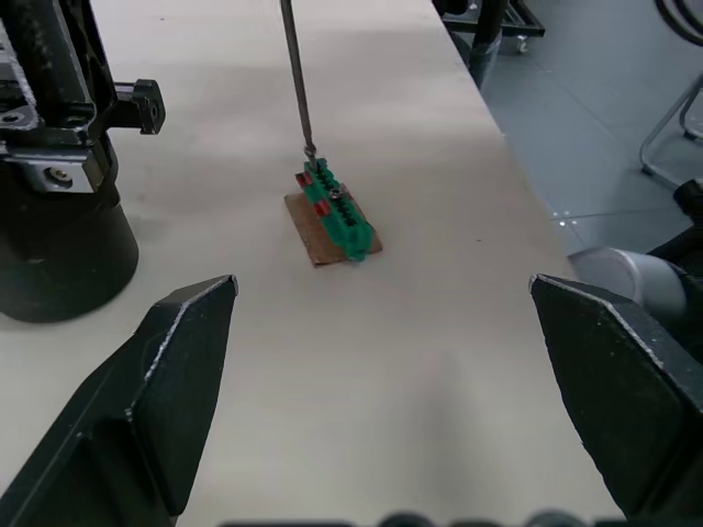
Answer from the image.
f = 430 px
Q: the depth at the block at <335, 214>? Use a full sentence.
A: The block at <335, 214> appears at a camera distance of 16.0 centimetres.
Q: Compute the depth of the point at <77, 92> in camera coordinates. Use a full sentence.
A: Judging by eye, the point at <77, 92> is 9.7 centimetres from the camera.
Q: Tell me: the point at <225, 249> or the point at <620, 334>, which is nearer the camera? Use a full sentence.
A: Of the point at <225, 249> and the point at <620, 334>, the camera is closer to the point at <620, 334>.
